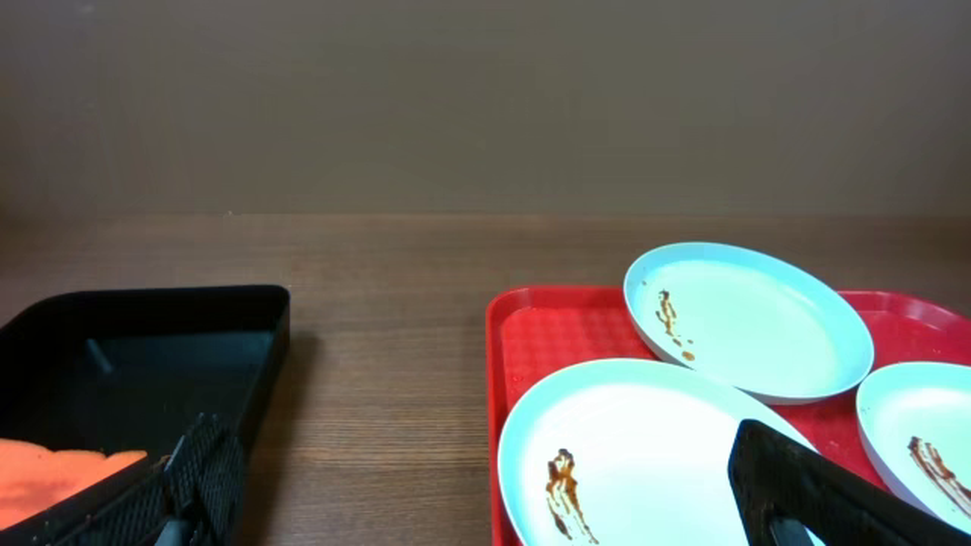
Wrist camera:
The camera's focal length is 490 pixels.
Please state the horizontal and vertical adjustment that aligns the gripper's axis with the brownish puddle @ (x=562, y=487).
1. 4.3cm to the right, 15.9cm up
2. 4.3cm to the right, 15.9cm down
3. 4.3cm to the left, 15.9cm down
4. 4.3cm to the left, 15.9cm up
2. 4.3cm to the right, 15.9cm down
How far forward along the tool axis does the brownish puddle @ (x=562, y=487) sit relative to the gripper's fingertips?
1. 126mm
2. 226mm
1. 126mm
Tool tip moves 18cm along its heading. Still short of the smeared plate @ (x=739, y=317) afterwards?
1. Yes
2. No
1. Yes
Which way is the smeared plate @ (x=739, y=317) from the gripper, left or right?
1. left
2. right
2. right
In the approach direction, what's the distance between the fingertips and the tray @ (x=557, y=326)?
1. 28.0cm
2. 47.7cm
1. 28.0cm
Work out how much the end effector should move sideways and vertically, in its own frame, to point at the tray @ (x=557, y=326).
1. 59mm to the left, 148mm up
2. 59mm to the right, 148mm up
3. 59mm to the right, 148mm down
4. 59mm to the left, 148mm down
3. 59mm to the right, 148mm down
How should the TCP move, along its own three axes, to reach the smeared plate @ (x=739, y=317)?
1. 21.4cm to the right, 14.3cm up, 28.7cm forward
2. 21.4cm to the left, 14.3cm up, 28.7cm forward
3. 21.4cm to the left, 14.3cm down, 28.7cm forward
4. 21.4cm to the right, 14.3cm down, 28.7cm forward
4. 21.4cm to the right, 14.3cm down, 28.7cm forward
